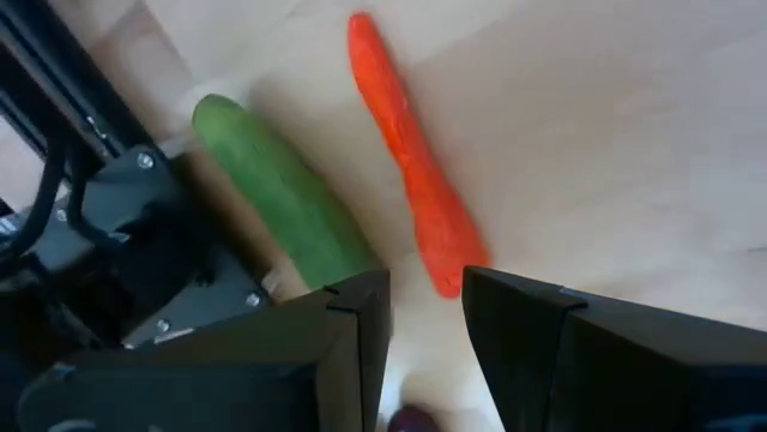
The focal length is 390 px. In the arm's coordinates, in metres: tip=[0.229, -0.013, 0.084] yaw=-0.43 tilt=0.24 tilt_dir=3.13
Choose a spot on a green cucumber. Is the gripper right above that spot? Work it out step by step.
Green cucumber: at (282, 197)
Where the gripper would land: (450, 174)
Gap right in the picture ≈ -0.085 m
Gap up in the picture ≈ -0.011 m
Picture right, in the arm's axes = (cos(yaw), sin(yaw)) = (cos(-0.43), sin(-0.43)) = (0.909, -0.417)
Picture up, in the arm's axes = (-sin(yaw), cos(yaw)) = (0.417, 0.909)
Move = gap right * picture right + gap up * picture up = -0.085 * (0.909, -0.417) + (-0.011) * (0.417, 0.909) = (-0.082, 0.025) m
Goal = tip + move = (0.229, -0.013) + (-0.082, 0.025) = (0.147, 0.012) m
Length of the move = sqrt((-0.082)^2 + 0.025^2) = 0.086 m
Lined up (within 0.02 m)? 0.086 >= 0.02, so no
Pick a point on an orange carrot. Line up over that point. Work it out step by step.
Orange carrot: at (412, 180)
Where the gripper would land: (450, 174)
Gap right in the picture ≈ -0.018 m
Gap up in the picture ≈ -0.002 m
Picture right, in the arm's axes = (cos(yaw), sin(yaw)) = (cos(-0.43), sin(-0.43)) = (0.909, -0.417)
Picture up, in the arm's axes = (-sin(yaw), cos(yaw)) = (0.417, 0.909)
Move = gap right * picture right + gap up * picture up = -0.018 * (0.909, -0.417) + (-0.002) * (0.417, 0.909) = (-0.017, 0.006) m
Goal = tip + move = (0.229, -0.013) + (-0.017, 0.006) = (0.212, -0.007) m
Length of the move = sqrt((-0.017)^2 + 0.006^2) = 0.018 m
Lined up to begin with (within 0.02 m)? 0.018 < 0.02, so yes
